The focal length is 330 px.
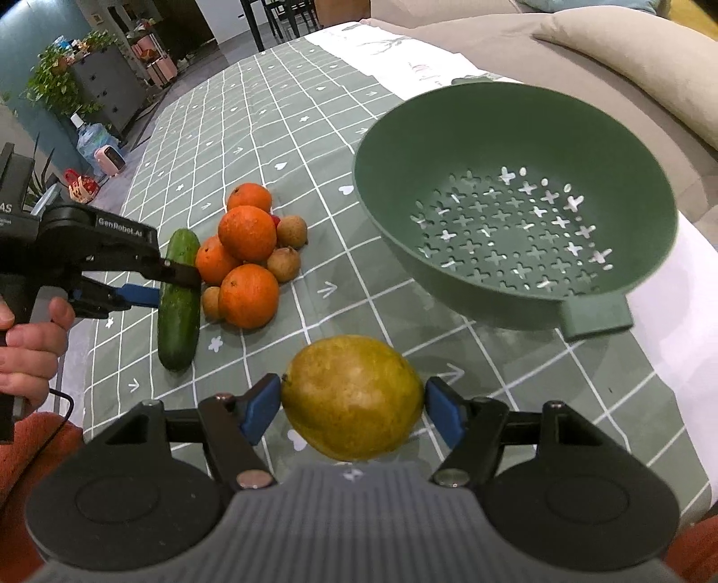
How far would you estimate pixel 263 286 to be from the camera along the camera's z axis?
0.22 metres

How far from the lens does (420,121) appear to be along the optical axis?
0.22 metres

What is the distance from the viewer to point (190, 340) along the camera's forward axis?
23.5 centimetres

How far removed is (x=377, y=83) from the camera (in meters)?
0.40

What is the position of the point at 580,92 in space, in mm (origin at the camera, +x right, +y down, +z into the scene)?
(291, -272, 295)

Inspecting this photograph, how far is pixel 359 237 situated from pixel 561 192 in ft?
0.55

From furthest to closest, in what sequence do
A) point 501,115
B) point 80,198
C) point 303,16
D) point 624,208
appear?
point 303,16 → point 80,198 → point 501,115 → point 624,208

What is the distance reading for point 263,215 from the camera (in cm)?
23.3

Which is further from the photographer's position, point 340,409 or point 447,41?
point 447,41

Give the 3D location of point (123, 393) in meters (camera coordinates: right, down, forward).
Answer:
(-0.211, 0.083, 0.246)

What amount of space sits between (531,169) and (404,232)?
12.8cm

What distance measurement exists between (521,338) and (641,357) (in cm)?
8.7

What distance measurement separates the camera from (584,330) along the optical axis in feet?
0.33

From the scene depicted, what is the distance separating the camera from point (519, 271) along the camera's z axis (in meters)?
0.21

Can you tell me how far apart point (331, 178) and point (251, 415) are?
0.842ft

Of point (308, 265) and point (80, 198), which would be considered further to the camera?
point (80, 198)

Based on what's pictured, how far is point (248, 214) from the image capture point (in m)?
0.23

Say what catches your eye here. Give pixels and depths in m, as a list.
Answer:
- pear (352,397): 0.118 m
- beige sofa (561,58): 0.341 m
- colander (516,202): 0.235 m
